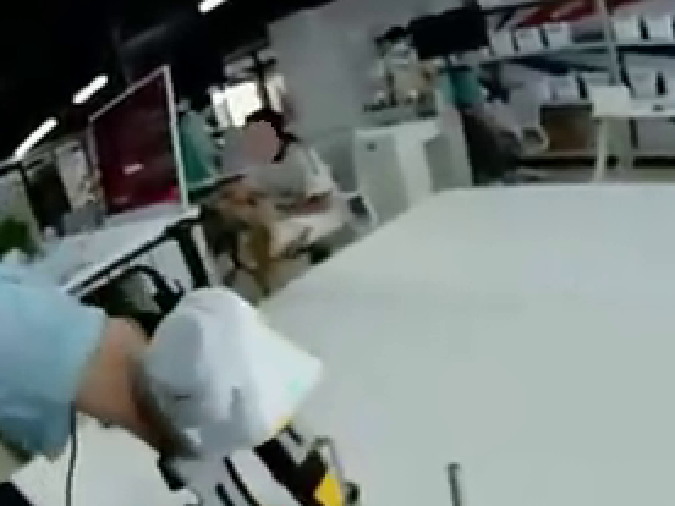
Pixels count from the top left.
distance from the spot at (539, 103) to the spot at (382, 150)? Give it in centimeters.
Approx. 258.7 cm

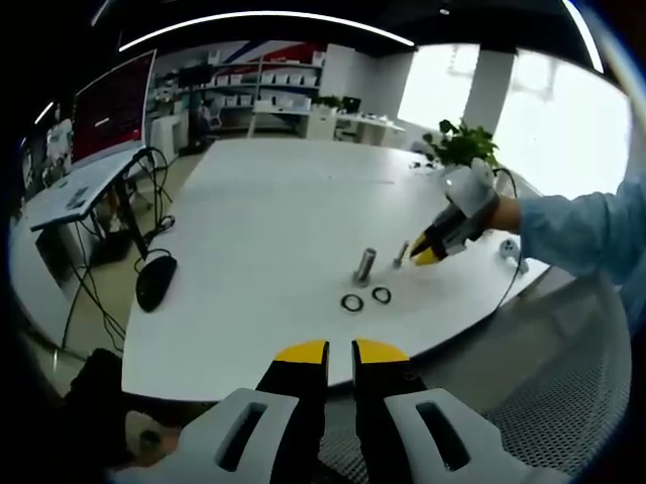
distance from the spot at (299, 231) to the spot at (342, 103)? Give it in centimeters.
Approx. 365.7 cm

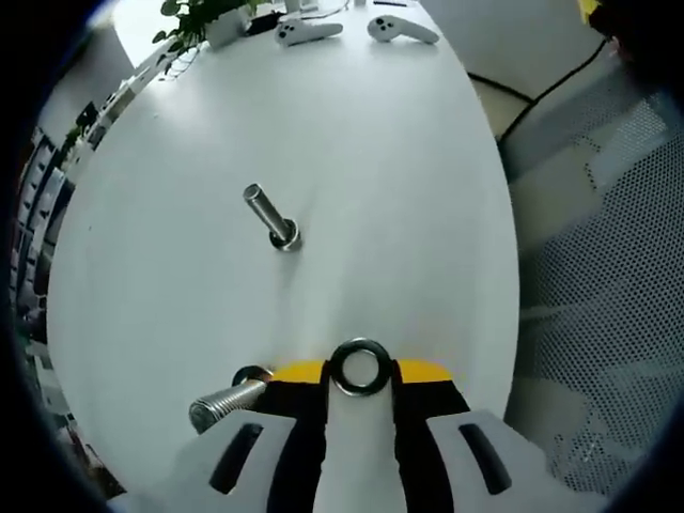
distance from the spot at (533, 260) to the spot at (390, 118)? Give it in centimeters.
Approx. 18.8 cm

